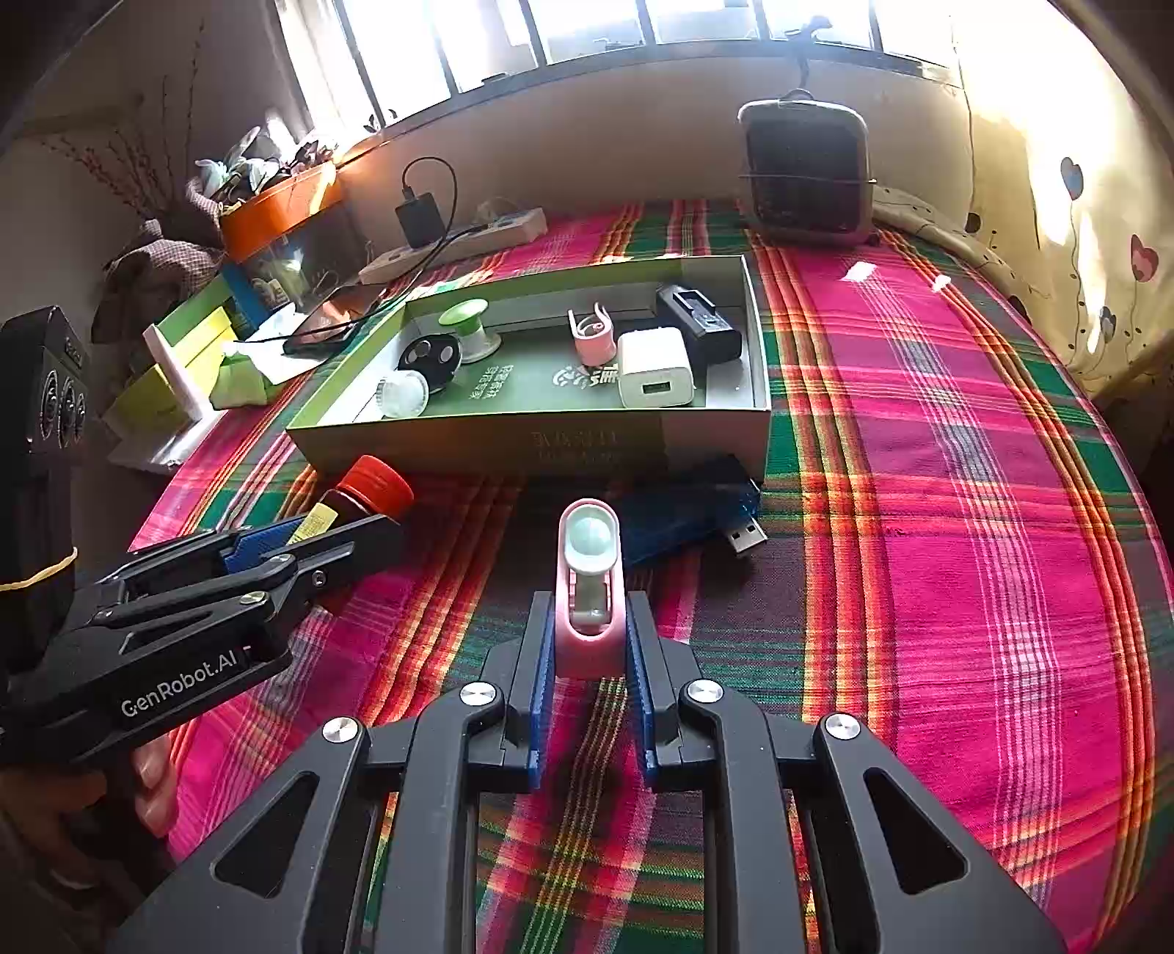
The pink clip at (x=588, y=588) is the target; the vertical direction the white charger needs to travel in the image is down.
Considering only the image's vertical axis, the way the pink clip lies from the green box at (x=540, y=428) is down.
the pink clip is the destination; in depth from the camera, the white charger goes closer
the depth move for the pink clip to reach the green box at (x=540, y=428), relative to the camera, is farther
